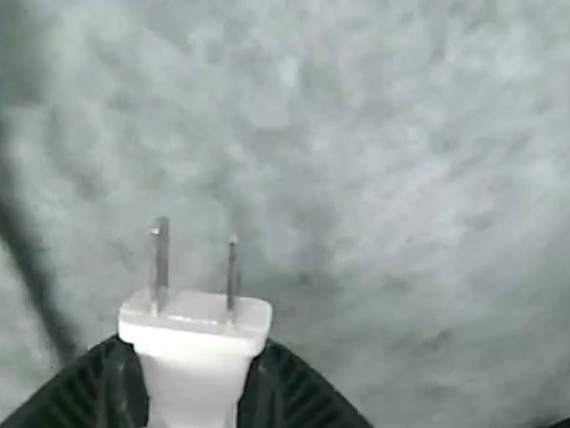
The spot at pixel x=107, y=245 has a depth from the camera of 0.125m.
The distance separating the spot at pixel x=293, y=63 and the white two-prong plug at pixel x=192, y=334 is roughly 0.049m.
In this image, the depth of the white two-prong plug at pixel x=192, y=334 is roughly 0.114m.
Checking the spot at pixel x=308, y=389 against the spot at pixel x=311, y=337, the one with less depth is the spot at pixel x=308, y=389.
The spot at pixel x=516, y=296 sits 0.124m from the camera.
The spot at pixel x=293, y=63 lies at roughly 0.107m from the camera.
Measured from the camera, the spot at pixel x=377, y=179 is 0.116m away.
